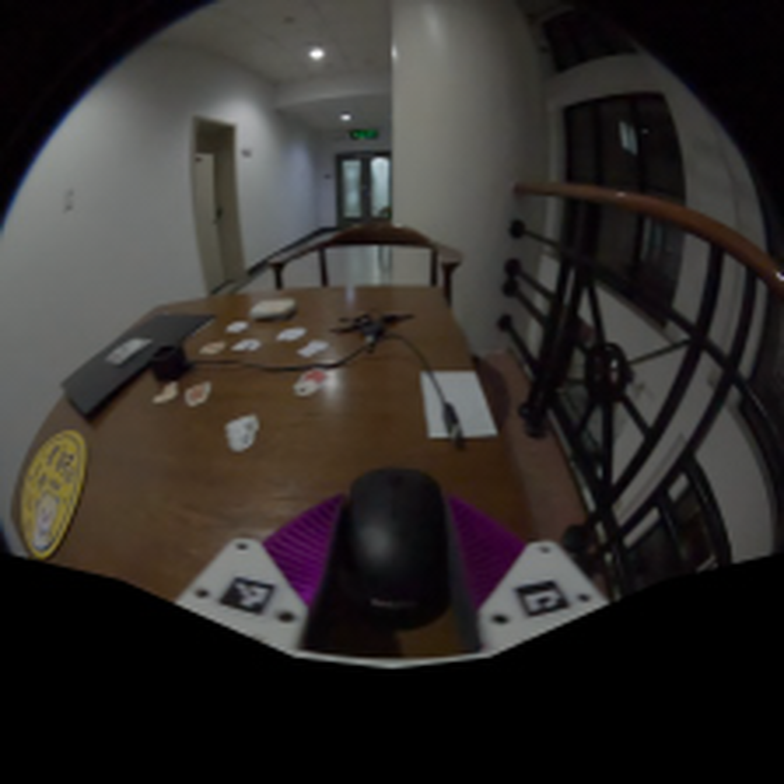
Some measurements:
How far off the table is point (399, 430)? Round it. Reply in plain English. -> It's 0 cm up.
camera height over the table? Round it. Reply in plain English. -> The camera is at 19 cm.
